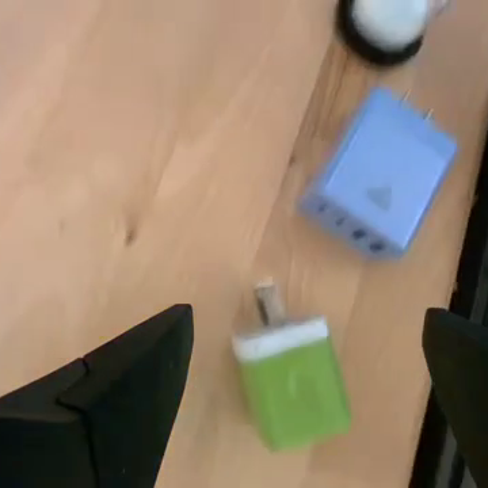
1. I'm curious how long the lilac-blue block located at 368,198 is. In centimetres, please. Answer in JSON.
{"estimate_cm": 6.1}
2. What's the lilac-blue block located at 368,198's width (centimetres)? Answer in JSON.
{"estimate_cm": 4.4}
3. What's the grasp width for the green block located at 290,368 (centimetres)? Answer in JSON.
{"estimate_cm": 3.4}
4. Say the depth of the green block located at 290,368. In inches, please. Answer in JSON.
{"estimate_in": 5.7}
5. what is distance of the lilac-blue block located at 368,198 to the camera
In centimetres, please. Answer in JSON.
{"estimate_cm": 17.0}
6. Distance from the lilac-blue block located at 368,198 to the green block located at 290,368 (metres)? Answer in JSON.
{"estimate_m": 0.071}
